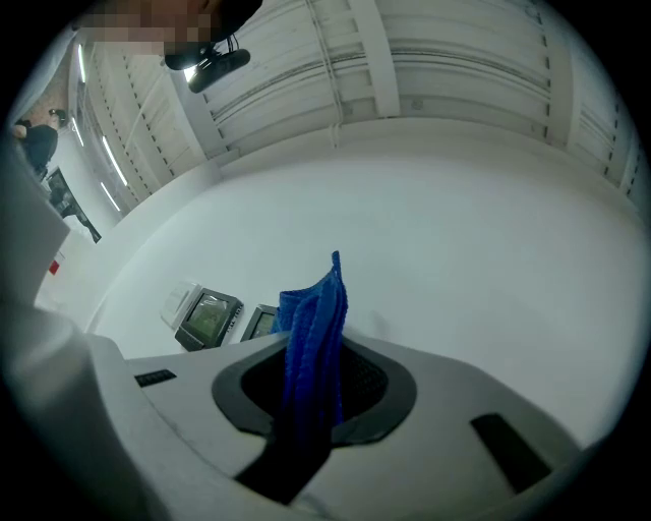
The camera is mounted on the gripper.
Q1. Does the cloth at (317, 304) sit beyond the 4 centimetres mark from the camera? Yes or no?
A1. yes

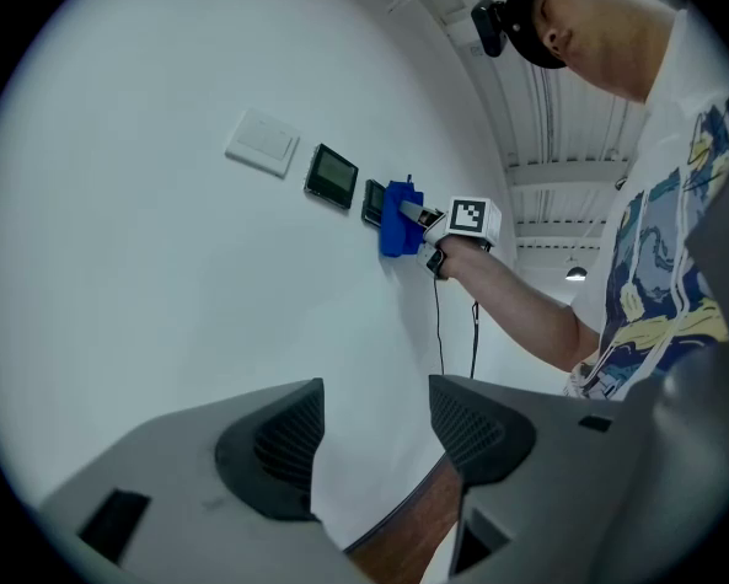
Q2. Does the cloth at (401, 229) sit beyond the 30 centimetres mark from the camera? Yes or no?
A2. yes

